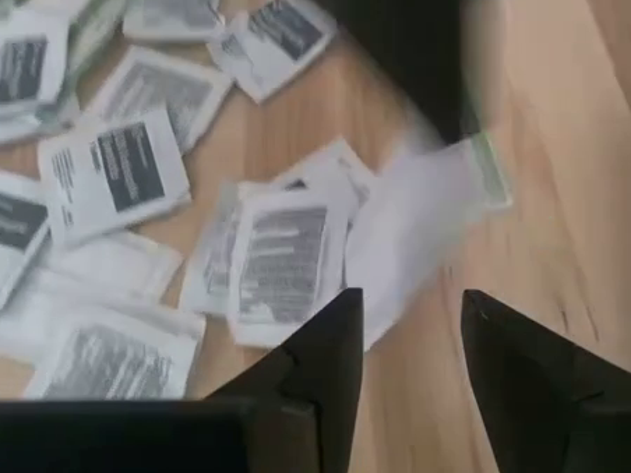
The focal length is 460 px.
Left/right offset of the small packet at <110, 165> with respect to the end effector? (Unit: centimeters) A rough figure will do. Left 12 cm.
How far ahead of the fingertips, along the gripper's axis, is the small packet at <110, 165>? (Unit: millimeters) 89 mm.
